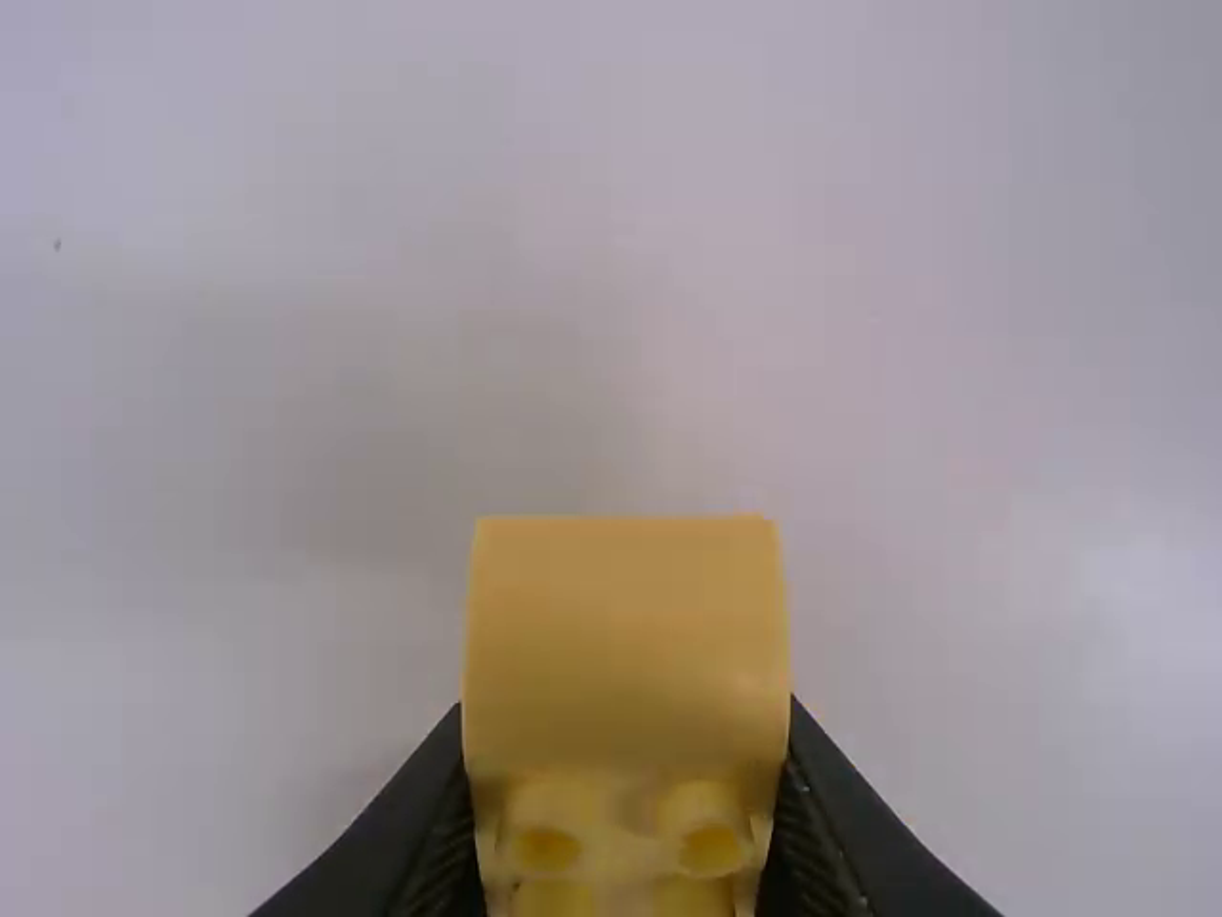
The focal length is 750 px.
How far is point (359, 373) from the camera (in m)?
0.142
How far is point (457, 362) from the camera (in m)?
0.143
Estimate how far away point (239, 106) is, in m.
0.132
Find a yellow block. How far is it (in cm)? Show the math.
Pixel: (625, 686)
Edge pixels: (464, 716), (787, 716)
Apparent span = 787 − 464 = 323 px
True span ≈ 3.4 cm
Depth = focal length × true span ÷ apparent span = 750 × 3.4 ÷ 323 = 7.9 cm
